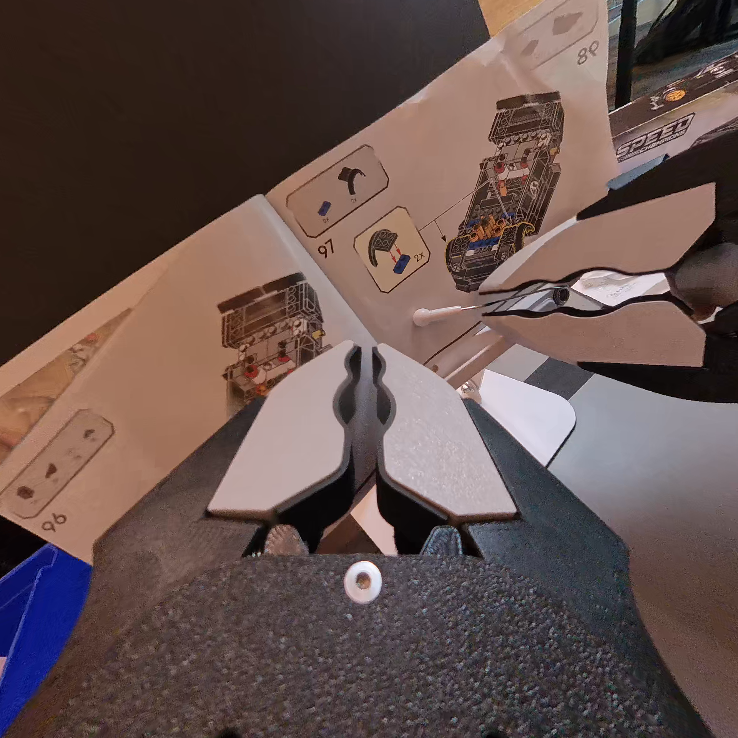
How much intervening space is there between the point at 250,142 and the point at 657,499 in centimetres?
34.4

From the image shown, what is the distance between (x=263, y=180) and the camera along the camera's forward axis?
0.142 metres

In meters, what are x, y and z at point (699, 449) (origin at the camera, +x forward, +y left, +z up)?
(0.238, -0.254, -0.062)

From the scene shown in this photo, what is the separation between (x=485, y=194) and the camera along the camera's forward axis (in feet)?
0.574

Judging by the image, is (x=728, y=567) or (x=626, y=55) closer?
(x=728, y=567)

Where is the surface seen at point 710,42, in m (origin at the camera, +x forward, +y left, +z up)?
(2.491, -2.751, 2.624)

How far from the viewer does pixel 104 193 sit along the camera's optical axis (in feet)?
0.399

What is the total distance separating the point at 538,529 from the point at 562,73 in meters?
0.232

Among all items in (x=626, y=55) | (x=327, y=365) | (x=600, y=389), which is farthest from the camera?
(x=626, y=55)

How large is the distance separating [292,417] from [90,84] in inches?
5.87

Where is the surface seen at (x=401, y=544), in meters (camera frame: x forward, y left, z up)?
(0.277, -0.029, -0.157)

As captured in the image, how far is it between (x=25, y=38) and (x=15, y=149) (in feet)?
0.123

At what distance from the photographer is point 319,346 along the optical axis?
142mm

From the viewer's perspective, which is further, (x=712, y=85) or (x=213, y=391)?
(x=712, y=85)

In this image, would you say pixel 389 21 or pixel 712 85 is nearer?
pixel 389 21

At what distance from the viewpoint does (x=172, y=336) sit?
0.414ft

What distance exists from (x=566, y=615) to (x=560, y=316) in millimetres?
132

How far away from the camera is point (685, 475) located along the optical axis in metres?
0.232

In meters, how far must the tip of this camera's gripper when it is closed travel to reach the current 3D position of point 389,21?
0.164

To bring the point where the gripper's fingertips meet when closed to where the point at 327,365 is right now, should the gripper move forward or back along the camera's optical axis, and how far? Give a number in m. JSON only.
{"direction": "back", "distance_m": 0.035}

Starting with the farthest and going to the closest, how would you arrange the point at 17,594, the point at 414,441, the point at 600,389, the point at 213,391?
the point at 17,594 → the point at 600,389 → the point at 213,391 → the point at 414,441

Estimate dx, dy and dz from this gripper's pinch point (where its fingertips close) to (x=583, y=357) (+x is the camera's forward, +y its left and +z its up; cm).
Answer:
(0.1, -10.1, -0.4)

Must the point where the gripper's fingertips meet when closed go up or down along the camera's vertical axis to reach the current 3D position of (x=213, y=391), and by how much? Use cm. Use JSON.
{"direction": "down", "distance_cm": 1.9}

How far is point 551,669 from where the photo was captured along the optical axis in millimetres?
41

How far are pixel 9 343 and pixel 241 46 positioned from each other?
6.01 inches

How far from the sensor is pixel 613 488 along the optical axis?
0.245 meters

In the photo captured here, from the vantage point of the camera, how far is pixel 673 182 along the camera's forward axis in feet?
0.365
